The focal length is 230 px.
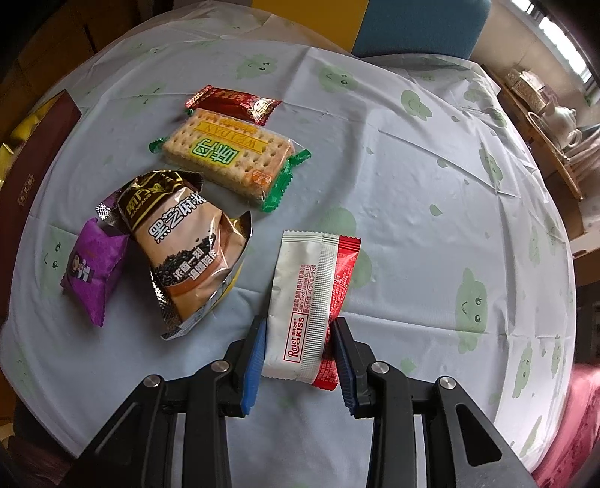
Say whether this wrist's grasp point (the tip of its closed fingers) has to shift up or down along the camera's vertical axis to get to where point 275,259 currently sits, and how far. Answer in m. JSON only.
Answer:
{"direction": "up", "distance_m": 0.038}

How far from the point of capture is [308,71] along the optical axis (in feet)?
0.647

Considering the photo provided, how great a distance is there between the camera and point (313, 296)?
118mm

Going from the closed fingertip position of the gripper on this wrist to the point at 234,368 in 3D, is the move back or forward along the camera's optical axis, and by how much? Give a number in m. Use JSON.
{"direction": "back", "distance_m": 0.053}

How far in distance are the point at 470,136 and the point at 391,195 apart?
20.3 centimetres

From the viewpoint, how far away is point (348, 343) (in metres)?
0.092

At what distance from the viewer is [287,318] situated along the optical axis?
11.3 centimetres

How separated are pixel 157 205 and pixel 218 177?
48 millimetres

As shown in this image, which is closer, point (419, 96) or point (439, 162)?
point (439, 162)

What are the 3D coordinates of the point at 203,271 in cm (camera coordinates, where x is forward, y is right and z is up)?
(10.3, -4.5, -0.4)

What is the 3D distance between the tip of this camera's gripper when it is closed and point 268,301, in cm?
2.3

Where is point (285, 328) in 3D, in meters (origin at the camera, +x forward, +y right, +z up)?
(0.112, -0.006, -0.033)

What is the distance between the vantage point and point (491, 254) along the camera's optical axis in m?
0.164

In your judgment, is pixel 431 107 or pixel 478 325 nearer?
pixel 478 325

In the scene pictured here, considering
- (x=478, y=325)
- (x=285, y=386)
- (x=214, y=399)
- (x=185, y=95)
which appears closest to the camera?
(x=214, y=399)

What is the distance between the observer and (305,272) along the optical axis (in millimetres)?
122

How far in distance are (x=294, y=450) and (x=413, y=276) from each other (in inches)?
5.46

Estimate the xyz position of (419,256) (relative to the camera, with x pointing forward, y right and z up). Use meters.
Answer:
(0.151, 0.088, 0.004)

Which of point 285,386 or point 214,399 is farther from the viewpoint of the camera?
point 285,386

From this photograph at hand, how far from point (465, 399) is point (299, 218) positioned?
0.436ft

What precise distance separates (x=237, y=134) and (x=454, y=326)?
0.211m

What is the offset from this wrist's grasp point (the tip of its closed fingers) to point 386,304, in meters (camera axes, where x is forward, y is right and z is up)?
(0.009, 0.056, 0.010)

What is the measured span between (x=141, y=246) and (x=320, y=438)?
14.8 centimetres

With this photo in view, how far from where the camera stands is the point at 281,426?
0.109 meters

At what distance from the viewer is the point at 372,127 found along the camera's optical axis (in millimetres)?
182

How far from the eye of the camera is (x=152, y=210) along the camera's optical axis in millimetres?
103

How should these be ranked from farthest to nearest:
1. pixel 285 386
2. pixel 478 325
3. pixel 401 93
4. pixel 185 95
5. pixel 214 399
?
pixel 401 93, pixel 185 95, pixel 478 325, pixel 285 386, pixel 214 399
